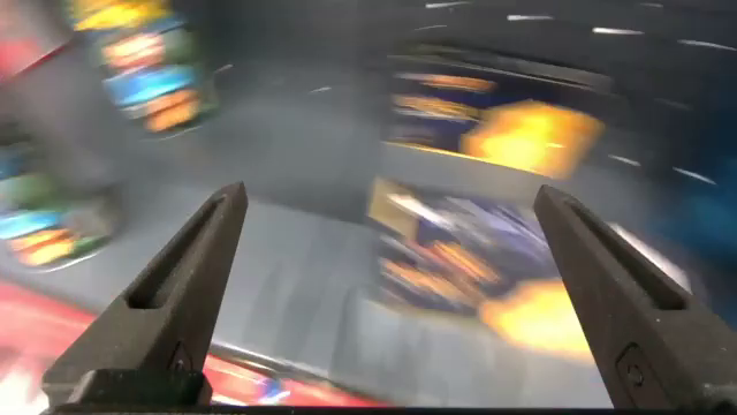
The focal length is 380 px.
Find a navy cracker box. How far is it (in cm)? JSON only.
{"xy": [495, 108], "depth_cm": 42.9}
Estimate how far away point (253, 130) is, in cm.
43.0
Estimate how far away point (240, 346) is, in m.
0.279
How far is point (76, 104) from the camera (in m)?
0.438
